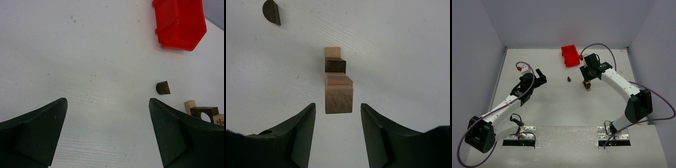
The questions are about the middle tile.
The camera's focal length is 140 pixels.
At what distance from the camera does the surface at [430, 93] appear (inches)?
13.3
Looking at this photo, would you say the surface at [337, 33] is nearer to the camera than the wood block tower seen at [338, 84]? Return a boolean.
false
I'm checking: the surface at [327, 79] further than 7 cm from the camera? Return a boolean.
true
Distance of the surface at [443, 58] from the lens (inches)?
12.5
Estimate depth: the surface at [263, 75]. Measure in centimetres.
26.8
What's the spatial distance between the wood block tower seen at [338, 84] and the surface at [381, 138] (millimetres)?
90
